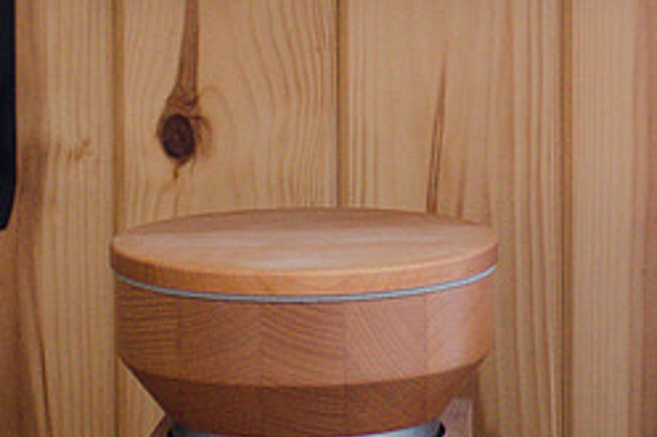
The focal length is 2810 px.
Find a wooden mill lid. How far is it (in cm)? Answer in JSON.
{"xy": [305, 255], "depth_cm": 132.6}
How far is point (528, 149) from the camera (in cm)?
157.1
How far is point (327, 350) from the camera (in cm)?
130.1
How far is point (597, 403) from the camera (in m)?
1.572
